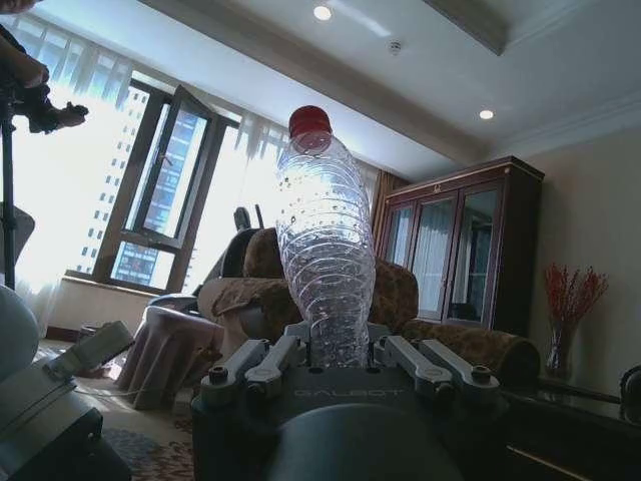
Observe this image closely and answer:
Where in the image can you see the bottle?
[326, 241]

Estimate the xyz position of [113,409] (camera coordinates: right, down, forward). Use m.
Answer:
(-0.863, 0.712, 1.662)

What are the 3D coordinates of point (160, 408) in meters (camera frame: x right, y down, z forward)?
(-0.725, 0.777, 1.826)

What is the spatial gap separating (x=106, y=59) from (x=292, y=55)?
162.6 cm

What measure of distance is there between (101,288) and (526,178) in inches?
136.55

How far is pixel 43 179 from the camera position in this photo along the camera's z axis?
9.871 ft

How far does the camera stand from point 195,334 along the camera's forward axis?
1.905 m

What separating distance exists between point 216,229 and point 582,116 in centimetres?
309.8

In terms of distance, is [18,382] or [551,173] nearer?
[18,382]

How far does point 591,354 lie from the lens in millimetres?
2456

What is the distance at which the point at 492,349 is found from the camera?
150.0 centimetres

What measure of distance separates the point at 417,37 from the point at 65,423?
2.840 m

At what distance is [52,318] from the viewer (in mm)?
3003

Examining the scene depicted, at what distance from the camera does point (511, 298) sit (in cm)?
280.1

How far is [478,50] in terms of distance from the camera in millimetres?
2543

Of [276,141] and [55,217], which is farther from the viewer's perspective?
[276,141]

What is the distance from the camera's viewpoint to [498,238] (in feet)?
9.316

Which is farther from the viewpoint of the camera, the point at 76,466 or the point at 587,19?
the point at 587,19
